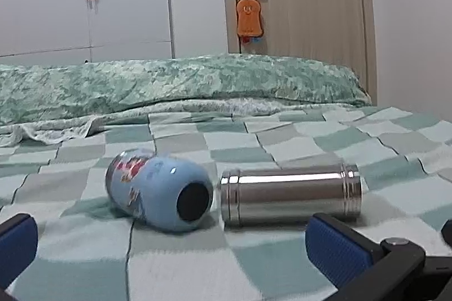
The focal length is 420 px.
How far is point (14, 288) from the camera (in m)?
0.323
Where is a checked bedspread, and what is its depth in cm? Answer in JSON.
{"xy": [203, 278], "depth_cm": 33.4}
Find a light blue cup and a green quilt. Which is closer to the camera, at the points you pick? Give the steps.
Light blue cup: pixel (161, 197), depth ~ 43.0 cm
Green quilt: pixel (84, 87), depth ~ 110.7 cm
Depths: 43.0 < 110.7
Closer to the camera: light blue cup
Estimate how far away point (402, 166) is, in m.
0.546
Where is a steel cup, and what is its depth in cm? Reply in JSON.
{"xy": [290, 195], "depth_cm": 42.6}
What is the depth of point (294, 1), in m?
2.277
